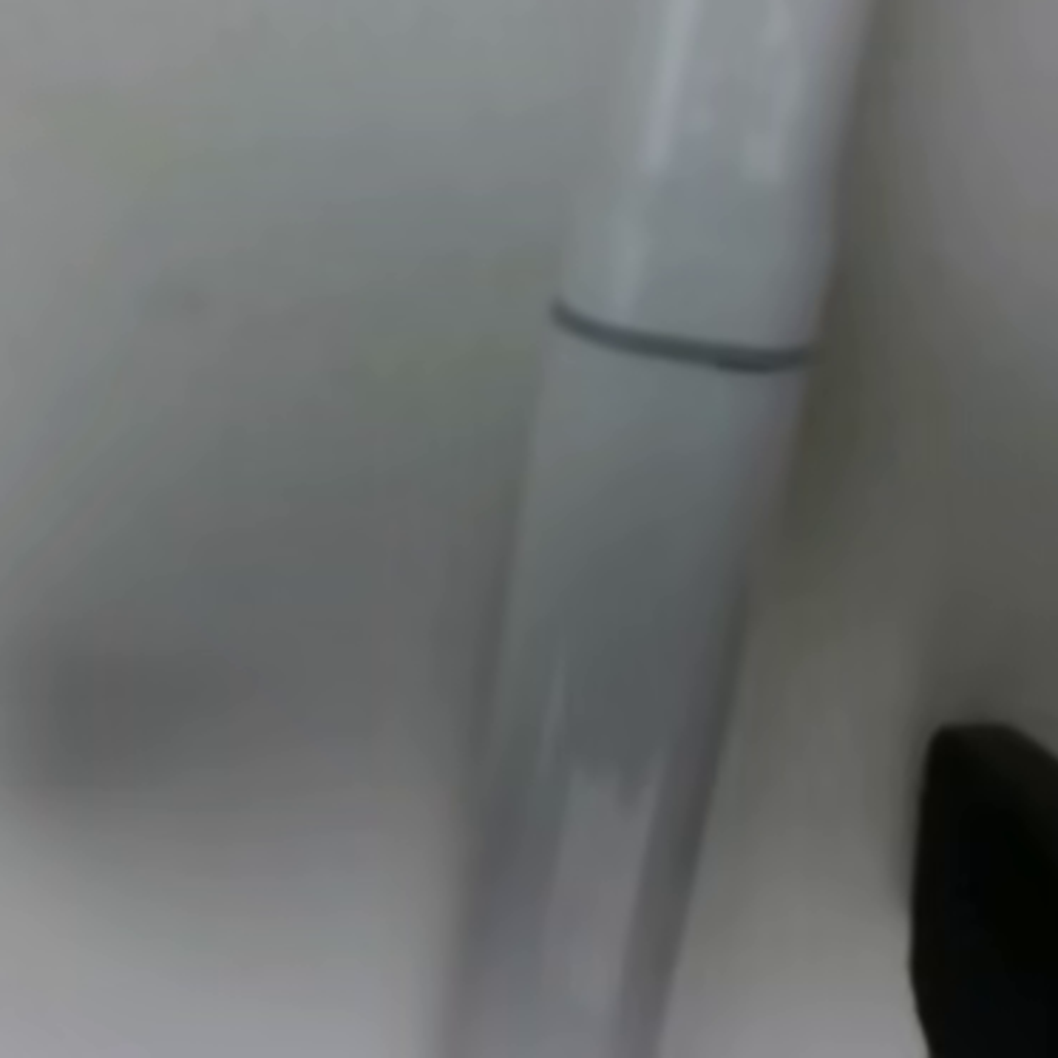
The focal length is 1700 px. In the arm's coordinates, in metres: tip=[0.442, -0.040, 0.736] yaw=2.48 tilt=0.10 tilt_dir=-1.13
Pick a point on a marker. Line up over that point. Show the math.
Marker: at (667, 551)
Where the gripper would land: (429, 716)
Gap right in the image ≈ 0.017 m
Gap up in the image ≈ 0.019 m
Image right, in the arm's axes = (cos(yaw), sin(yaw)) = (cos(2.48), sin(2.48)) = (-0.789, 0.614)
Image up, in the arm's axes = (-sin(yaw), cos(yaw)) = (-0.614, -0.789)
Move = gap right * image right + gap up * image up = 0.017 * (-0.789, 0.614) + 0.019 * (-0.614, -0.789) = (-0.025, -0.005) m
New position = tip + move = (0.442, -0.040) + (-0.025, -0.005) = (0.417, -0.045) m
Distance to move = sqrt((-0.025)^2 + (-0.005)^2) = 0.025 m
Lined up already (within 0.02 m)? 0.025 >= 0.02, so no
